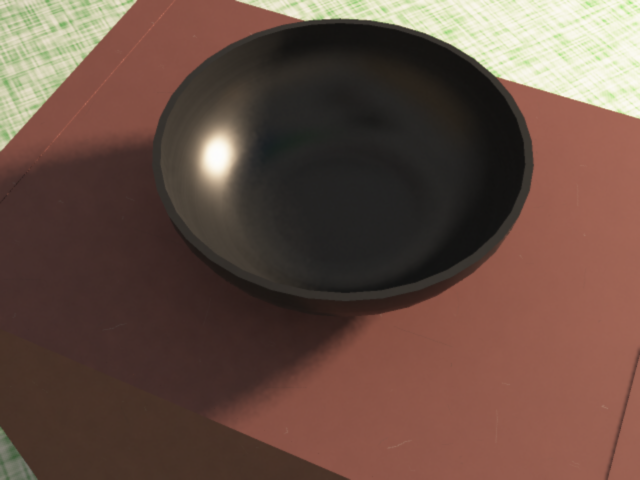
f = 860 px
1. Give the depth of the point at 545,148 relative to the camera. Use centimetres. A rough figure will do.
37
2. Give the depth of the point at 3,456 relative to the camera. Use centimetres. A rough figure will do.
74
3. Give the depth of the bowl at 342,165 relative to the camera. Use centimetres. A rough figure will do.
36
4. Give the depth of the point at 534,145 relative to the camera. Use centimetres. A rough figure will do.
37
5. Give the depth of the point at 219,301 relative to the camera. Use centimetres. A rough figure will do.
32
